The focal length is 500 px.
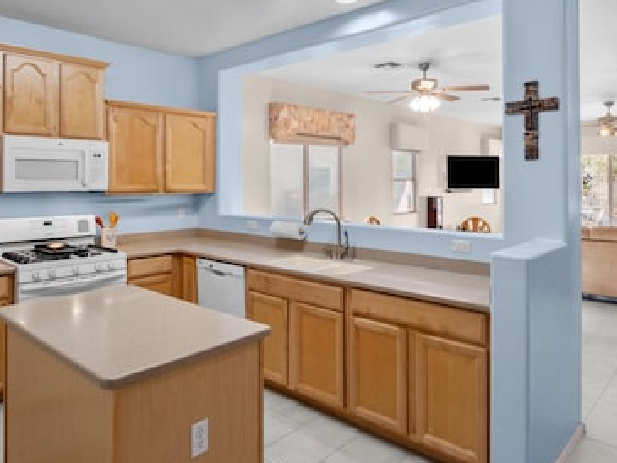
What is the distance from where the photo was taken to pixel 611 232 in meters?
5.67

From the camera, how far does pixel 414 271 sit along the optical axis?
10.1 feet

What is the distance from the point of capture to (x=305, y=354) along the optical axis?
3.10 metres

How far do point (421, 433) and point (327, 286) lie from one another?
0.87 metres

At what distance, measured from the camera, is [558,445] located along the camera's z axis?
2.60 m

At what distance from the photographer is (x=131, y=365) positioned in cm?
147

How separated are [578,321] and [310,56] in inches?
103

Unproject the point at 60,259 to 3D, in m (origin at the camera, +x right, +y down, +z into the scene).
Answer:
(-1.65, 0.18, 3.27)

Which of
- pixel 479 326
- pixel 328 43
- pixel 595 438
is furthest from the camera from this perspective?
pixel 328 43

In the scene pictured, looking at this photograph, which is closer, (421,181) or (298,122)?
(298,122)

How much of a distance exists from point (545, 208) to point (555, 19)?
0.95m

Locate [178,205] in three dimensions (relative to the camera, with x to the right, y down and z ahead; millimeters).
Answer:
(-1242, -261, 4679)

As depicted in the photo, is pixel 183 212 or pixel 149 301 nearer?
pixel 149 301

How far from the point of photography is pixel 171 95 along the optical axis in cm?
455

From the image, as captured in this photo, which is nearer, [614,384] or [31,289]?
[31,289]

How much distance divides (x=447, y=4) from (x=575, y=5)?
0.67 m

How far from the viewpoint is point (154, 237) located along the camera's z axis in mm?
4494

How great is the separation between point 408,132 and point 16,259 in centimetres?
580

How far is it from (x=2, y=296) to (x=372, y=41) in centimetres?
293

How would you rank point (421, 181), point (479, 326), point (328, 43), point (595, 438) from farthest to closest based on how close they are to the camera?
point (421, 181) > point (328, 43) > point (595, 438) > point (479, 326)

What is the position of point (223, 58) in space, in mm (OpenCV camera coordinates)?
(-781, -1602, 4420)

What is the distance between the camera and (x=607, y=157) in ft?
32.8

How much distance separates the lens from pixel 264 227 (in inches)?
167
